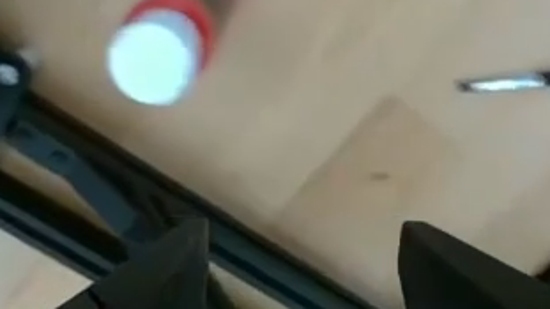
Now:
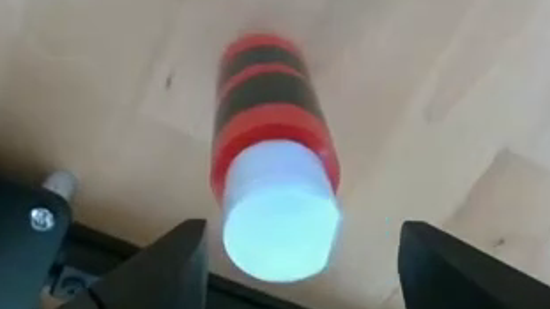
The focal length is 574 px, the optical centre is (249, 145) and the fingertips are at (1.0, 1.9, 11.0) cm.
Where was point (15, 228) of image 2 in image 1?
out of view
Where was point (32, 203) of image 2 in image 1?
[0, 59]
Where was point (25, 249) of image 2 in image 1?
out of view
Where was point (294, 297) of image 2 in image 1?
[203, 191]
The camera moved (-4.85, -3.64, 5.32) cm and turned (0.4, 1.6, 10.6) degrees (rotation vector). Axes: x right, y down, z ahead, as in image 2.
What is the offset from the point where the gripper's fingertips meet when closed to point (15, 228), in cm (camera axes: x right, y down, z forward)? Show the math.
Same point in image 1: out of view, so can't triangulate
Depth by eye ≈ 21.3 cm
Right of the camera = (x − centre x) × depth ÷ focal length = (15 − 249) × 21.3 ÷ 574 = -8.7 cm
Down from the camera = (y − centre y) × depth ÷ focal length = (228 − 145) × 21.3 ÷ 574 = 3.1 cm
Offset = (right, down, depth) − fingertips = (-8.7, 3.1, 21.3) − (1.0, 1.9, 11.0) = (-9.7, 1.2, 10.3) cm
Between the fingers? no
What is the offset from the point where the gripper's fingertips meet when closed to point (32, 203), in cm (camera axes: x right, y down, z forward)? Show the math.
Same point in image 1: (0, 59)
Lens distortion: small
With the camera's turn undone = (0, 59) rotated by (-0.4, -1.6, -10.6) degrees = (-30, 111)
Parallax in y = 111 − 203 = -92 px
Pixels from centre = 111 − 145 = -34 px
Depth = (focal length × move down − pixels from centre × move ahead) ÷ parallax = (574 × (-3.64) − (-34) × 5.32) ÷ (-92) = (-2089.36 − (-180.88)) ÷ (-92) = -1908.48 ÷ (-92) = 20.7 cm
Right of the camera = (x − centre x) × depth ÷ focal length = (32 − 249) × 20.7 ÷ 574 = -7.8 cm
Down from the camera = (y − centre y) × depth ÷ focal length = (203 − 145) × 20.7 ÷ 574 = 2.1 cm
Offset = (right, down, depth) − fingertips = (-7.8, 2.1, 20.7) − (1.0, 1.9, 11.0) = (-8.8, 0.2, 9.7) cm
Between the fingers? no
